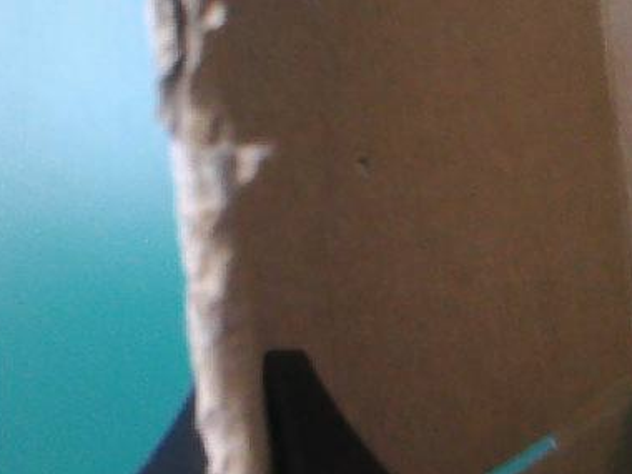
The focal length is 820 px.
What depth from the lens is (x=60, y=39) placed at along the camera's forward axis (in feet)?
1.73

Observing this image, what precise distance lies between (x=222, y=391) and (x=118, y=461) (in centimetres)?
46.9

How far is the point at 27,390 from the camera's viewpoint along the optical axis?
57.8cm

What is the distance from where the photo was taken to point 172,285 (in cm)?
49.1

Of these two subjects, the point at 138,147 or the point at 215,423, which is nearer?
the point at 215,423

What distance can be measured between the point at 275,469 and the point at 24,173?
513 mm

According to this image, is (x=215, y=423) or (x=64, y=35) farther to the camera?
(x=64, y=35)

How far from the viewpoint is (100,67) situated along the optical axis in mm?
508

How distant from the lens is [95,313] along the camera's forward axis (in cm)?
53.1

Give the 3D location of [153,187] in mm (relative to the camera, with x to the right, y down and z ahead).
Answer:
(-98, -30, 492)

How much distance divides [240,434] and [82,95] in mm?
465

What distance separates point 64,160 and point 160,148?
0.09 m

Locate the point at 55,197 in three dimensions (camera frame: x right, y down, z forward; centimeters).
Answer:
(-17.5, -2.7, 54.2)

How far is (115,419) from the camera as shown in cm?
53.0

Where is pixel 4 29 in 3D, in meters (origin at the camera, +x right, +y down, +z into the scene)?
(-0.218, -0.146, 0.557)

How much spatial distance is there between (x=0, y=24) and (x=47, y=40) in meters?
0.05

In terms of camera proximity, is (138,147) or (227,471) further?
(138,147)

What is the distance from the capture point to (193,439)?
91mm

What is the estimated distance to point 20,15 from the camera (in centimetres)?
54.6

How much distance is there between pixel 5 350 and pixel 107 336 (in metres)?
0.11

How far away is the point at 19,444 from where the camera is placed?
589mm
